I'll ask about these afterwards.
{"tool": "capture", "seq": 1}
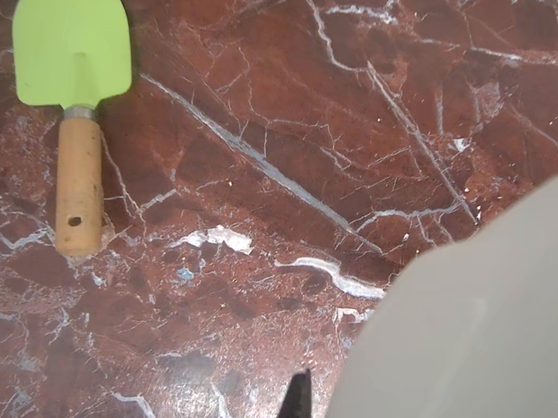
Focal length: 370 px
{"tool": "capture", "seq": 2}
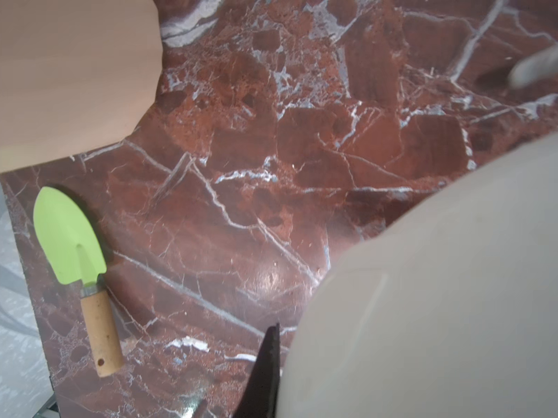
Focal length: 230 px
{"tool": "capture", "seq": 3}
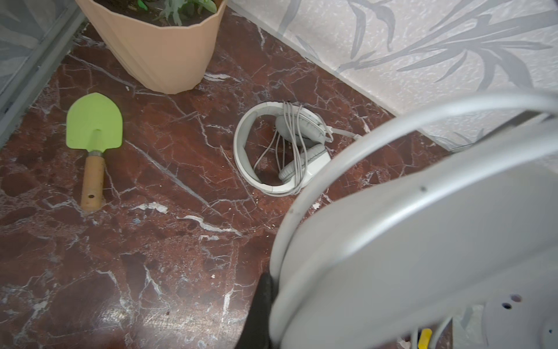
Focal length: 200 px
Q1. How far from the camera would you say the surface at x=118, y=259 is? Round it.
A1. Roughly 32 cm.

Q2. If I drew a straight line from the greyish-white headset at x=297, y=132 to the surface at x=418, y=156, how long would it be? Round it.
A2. Roughly 54 cm.

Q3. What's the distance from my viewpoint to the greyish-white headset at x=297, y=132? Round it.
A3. Roughly 39 cm.

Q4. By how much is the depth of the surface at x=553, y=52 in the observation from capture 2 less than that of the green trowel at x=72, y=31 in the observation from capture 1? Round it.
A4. 14 cm.

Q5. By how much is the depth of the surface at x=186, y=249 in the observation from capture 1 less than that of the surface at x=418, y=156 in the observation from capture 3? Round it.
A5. 41 cm.

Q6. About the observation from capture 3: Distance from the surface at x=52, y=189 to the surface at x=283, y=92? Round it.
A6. Roughly 47 cm.

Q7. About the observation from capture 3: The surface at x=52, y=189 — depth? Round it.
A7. Roughly 30 cm.

